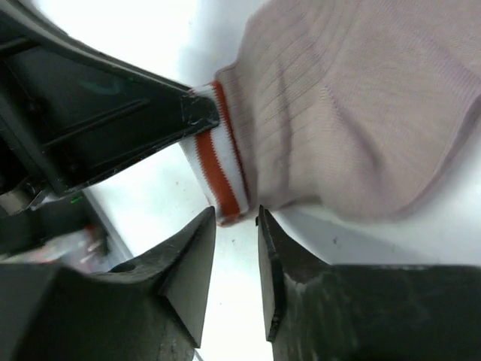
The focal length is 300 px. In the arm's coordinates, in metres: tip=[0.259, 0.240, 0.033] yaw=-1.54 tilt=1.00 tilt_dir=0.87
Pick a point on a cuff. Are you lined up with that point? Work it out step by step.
Cuff: pixel (211, 152)
Going straight down, the gripper lands at: (263, 206)
Error right in the image ≈ -0.022 m
Error up in the image ≈ 0.029 m
Image right, in the arm's axes = (cos(yaw), sin(yaw)) = (cos(-1.54), sin(-1.54)) = (0.031, -1.000)
Image up, in the arm's axes = (-sin(yaw), cos(yaw)) = (1.000, 0.031)
Move = error right × image right + error up × image up = -0.022 × (0.031, -1.000) + 0.029 × (1.000, 0.031) = (0.028, 0.023) m
Goal = tip + move = (0.259, 0.240) + (0.028, 0.023) = (0.287, 0.263) m
Length of the move = √(0.028² + 0.023²) = 0.036 m
Lined up (within 0.02 m)? 0.036 ≥ 0.02, so no
